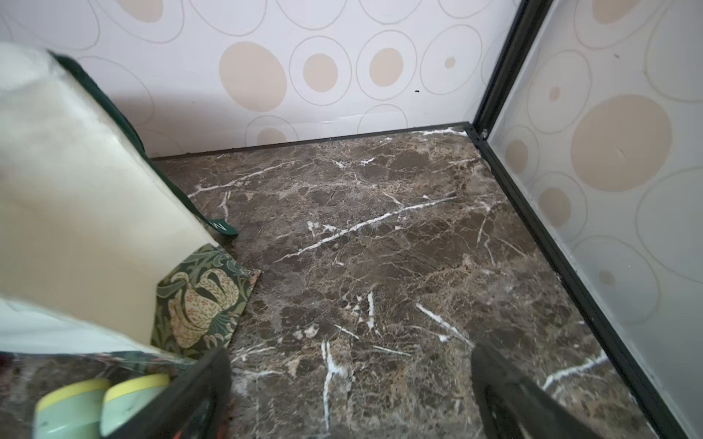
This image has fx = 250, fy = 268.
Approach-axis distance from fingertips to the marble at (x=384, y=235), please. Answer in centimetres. around 23.4 cm
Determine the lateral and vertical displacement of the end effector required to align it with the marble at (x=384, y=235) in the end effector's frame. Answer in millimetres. right: 45 mm, down: 85 mm
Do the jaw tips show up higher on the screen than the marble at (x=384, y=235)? no
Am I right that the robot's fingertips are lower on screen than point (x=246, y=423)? no
